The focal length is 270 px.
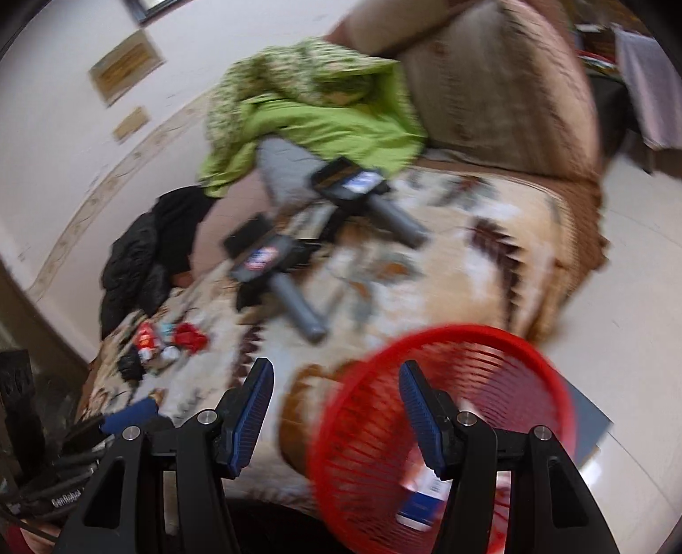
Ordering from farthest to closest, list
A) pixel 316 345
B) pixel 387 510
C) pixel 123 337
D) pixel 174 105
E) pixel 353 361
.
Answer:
pixel 174 105
pixel 123 337
pixel 316 345
pixel 353 361
pixel 387 510

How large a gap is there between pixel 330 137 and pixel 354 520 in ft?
2.582

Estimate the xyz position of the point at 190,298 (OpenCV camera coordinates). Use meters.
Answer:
(-0.429, 0.058, 0.692)

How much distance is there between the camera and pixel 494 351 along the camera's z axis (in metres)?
0.206

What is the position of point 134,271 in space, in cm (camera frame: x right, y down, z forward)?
(-72.1, -3.0, 75.7)

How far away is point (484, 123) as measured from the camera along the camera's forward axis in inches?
15.81

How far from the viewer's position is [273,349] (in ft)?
1.121

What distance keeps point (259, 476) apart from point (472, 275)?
34.5cm

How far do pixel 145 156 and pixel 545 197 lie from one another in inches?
51.88

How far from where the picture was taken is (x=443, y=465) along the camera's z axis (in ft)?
0.192

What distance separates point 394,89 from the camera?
23.42 inches

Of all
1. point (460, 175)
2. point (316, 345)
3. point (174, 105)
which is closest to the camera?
point (316, 345)

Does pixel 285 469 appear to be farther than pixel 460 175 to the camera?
No

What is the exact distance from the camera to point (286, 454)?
0.812ft

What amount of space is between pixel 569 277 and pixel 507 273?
0.573 feet

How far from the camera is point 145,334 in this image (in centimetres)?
44.3

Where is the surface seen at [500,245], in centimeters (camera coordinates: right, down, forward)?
(19.8, -4.1, 29.7)

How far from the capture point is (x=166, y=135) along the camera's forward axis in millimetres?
864

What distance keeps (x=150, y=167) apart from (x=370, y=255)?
1.073 meters

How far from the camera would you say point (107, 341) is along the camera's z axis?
75.3cm

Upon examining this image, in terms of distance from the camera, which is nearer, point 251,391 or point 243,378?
point 251,391

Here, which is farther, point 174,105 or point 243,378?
point 174,105

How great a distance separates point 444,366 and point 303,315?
168 mm
